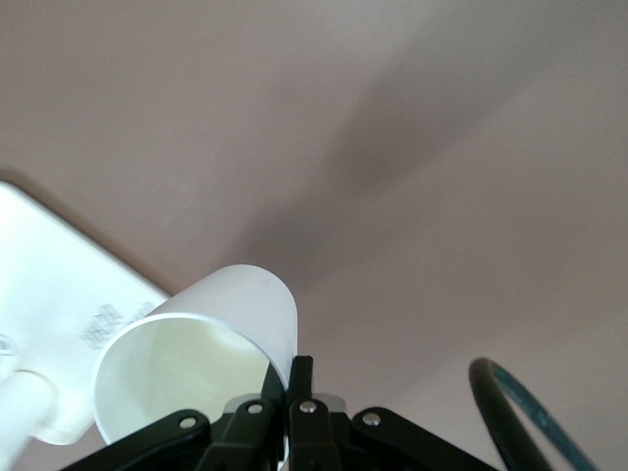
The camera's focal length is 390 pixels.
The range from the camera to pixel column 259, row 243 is 33.7 centimeters.
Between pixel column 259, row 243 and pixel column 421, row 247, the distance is 13.9 centimeters.
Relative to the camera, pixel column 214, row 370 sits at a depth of 20.0 centimeters.
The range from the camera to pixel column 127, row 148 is 31.1 centimeters.
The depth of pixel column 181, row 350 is 19.0 centimeters.
